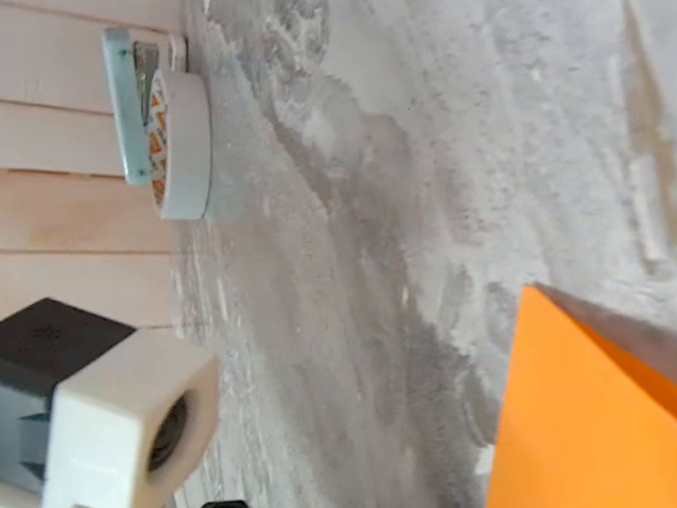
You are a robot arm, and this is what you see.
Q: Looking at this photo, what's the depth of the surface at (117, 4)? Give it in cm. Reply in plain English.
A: 62.0 cm or so.
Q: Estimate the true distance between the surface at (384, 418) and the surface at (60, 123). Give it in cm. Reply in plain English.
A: The distance is about 47.5 cm.
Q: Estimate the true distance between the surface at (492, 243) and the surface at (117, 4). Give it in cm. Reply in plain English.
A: The distance is about 51.4 cm.
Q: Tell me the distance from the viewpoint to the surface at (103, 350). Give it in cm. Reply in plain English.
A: Roughly 18.3 cm.
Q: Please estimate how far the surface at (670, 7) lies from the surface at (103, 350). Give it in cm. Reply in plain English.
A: Straight line: 14.5 cm.
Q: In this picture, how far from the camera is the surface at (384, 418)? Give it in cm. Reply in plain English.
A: It's about 24.5 cm away.
